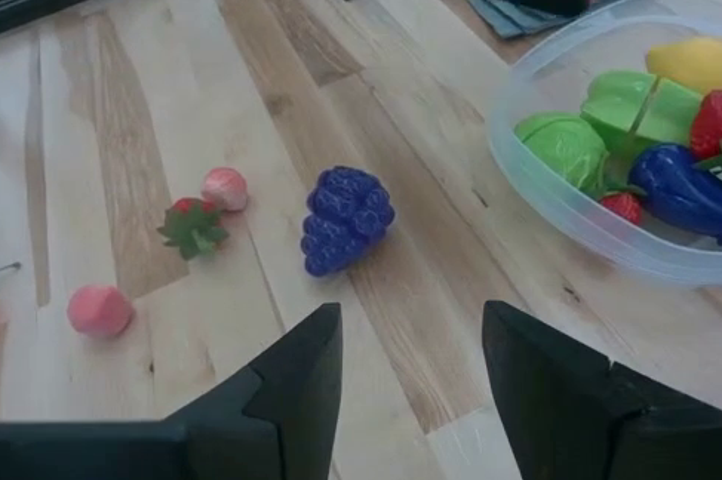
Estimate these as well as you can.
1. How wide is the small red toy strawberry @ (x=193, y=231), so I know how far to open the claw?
Maybe 3.5 cm.
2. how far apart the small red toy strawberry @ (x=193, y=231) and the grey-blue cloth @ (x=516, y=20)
It comes to 28.5 cm.
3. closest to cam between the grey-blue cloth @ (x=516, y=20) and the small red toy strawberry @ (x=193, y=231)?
That's the small red toy strawberry.
